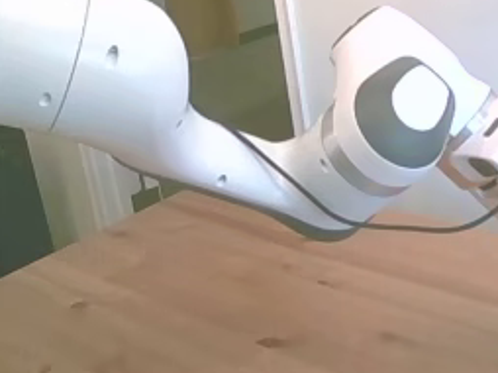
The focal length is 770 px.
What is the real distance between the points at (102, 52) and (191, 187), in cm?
17.7
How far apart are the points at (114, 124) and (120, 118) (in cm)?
0.7
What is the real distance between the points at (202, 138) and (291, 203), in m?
0.098
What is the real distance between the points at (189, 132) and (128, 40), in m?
0.107
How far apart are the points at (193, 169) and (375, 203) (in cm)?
15.3
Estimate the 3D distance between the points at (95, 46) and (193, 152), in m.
0.145
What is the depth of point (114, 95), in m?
0.489
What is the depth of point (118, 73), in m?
0.487
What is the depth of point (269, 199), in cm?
65.4
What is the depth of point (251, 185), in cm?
64.2
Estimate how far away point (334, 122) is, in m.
0.623
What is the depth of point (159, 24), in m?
0.512
